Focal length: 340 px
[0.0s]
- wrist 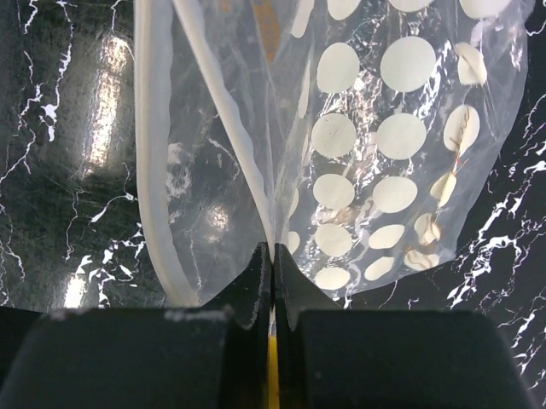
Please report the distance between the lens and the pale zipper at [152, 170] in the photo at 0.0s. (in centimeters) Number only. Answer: 25.5
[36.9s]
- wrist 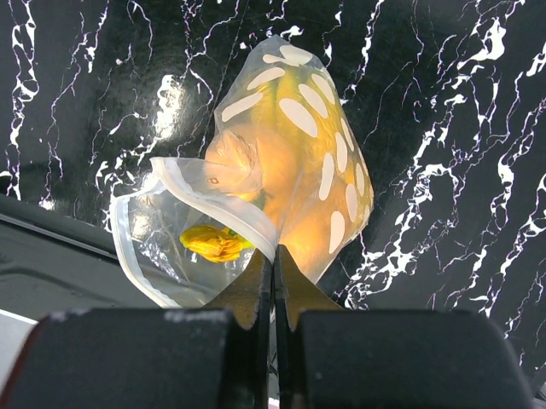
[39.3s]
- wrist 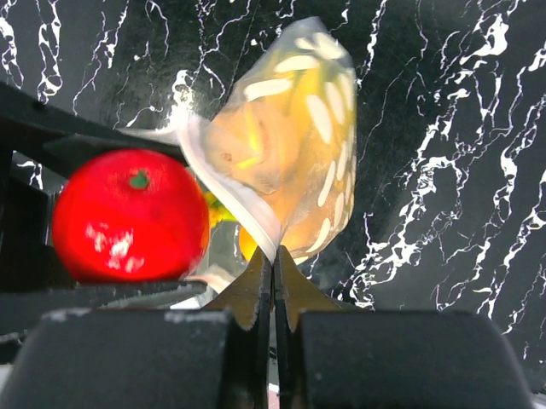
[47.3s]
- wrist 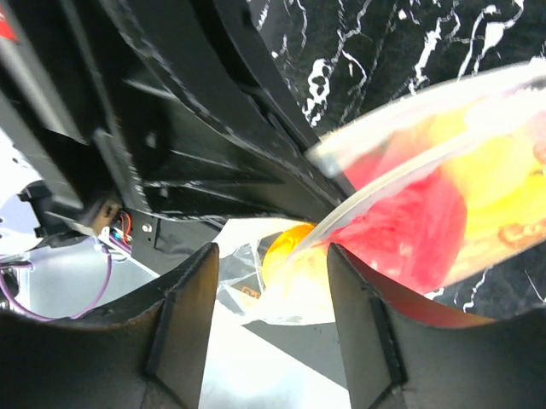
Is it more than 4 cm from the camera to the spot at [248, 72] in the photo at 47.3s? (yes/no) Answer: yes
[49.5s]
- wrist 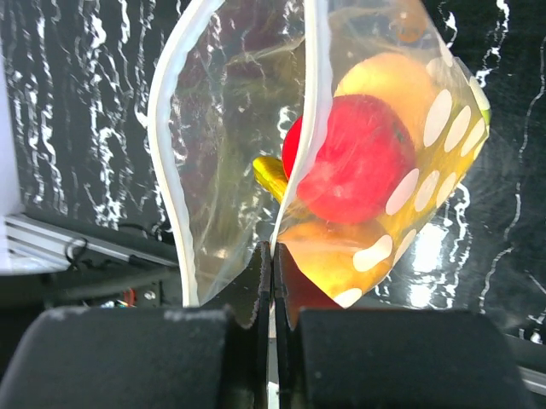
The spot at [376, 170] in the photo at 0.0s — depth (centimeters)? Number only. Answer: 25.9
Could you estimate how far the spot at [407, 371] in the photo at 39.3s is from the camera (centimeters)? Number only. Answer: 3.1
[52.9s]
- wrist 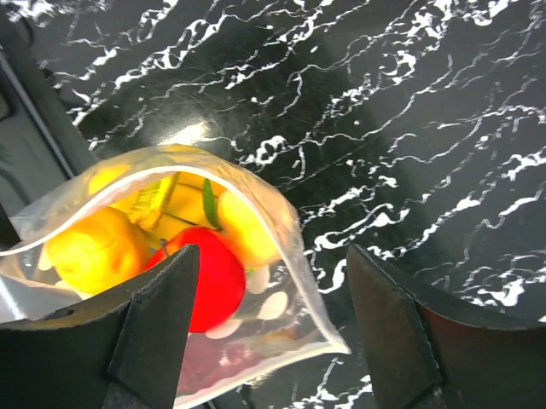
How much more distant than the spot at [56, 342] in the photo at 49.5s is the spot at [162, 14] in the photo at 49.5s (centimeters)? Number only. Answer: 38.1
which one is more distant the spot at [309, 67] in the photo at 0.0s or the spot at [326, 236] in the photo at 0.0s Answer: spot at [326, 236] in the photo at 0.0s
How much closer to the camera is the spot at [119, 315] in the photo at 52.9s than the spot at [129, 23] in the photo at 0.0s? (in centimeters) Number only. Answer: 14.1
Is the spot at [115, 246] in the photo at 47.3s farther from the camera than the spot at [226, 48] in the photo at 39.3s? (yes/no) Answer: yes
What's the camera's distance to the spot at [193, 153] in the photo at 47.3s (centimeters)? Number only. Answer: 11.5
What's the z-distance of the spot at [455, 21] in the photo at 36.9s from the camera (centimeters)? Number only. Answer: 33.7
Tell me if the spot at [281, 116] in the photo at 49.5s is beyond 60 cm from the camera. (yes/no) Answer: no
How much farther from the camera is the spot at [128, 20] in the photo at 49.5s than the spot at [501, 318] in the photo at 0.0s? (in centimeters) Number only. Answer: 6.8
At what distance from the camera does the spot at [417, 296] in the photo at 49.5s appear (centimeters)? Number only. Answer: 35.2
